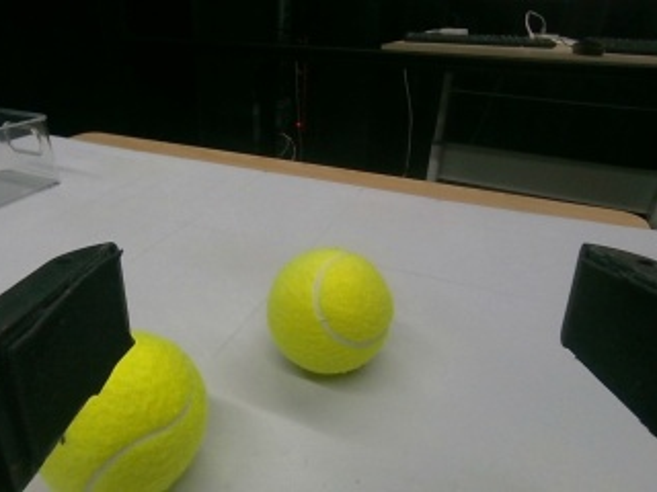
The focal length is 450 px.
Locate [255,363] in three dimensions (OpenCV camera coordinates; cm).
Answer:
(-4.1, 6.6, 24.7)

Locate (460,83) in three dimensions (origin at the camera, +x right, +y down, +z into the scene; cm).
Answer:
(44.3, -54.8, 151.6)

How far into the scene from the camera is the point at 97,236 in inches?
14.47

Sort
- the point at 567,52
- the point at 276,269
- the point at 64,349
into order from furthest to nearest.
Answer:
1. the point at 567,52
2. the point at 276,269
3. the point at 64,349

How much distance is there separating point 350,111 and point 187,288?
153.6cm

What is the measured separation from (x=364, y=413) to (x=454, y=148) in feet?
4.962

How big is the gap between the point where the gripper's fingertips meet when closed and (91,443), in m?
0.105

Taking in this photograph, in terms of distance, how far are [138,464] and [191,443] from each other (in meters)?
0.022

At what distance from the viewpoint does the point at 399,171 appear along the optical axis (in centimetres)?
171.8

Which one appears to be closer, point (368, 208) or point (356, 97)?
point (368, 208)

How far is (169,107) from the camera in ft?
4.541

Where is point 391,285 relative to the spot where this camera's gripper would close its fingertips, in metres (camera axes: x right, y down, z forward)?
(0.041, 0.022, 0.206)

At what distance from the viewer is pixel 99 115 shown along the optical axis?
1.185 metres

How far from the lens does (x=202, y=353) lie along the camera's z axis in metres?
0.251

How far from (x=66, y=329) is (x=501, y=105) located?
162.9 centimetres

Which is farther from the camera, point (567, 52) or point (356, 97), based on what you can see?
point (356, 97)

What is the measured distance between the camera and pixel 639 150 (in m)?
1.412

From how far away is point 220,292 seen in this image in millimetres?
305

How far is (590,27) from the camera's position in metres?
1.512

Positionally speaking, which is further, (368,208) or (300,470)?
(368,208)

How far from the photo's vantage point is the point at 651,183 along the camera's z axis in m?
1.429

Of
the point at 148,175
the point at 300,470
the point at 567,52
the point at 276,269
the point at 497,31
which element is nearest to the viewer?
the point at 300,470

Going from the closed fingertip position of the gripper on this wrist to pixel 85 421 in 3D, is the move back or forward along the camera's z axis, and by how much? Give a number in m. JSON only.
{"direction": "forward", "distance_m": 0.031}

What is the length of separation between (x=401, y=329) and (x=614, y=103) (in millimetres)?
1461

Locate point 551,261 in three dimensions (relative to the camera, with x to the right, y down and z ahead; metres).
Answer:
(0.173, 0.012, 0.355)

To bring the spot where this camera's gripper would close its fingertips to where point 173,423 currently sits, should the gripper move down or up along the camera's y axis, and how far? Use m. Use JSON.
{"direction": "down", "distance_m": 0.058}

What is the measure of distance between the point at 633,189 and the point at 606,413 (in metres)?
1.503
